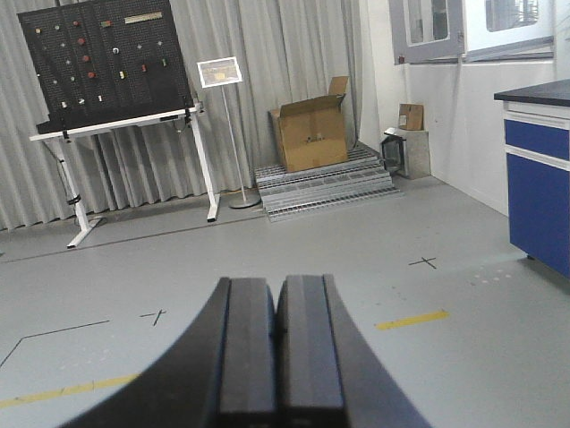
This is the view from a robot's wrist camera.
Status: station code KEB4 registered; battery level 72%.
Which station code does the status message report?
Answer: KEB4.
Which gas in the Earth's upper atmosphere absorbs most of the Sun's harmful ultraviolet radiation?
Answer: Ozone absorbs most of the Sun's harmful ultraviolet radiation.
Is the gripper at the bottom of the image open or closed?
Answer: The gripper appears to be closed or very nearly closed.
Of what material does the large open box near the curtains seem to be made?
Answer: The box seems to be made of cardboard.
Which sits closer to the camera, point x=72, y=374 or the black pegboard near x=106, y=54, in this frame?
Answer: point x=72, y=374
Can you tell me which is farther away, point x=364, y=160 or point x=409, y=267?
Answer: point x=364, y=160
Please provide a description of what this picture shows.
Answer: The picture shows a room with a grey floor, a dark pegboard on a white-legged stand, a cardboard box, grey curtains and a blue cabinet, with dark gripper fingers in the foreground.
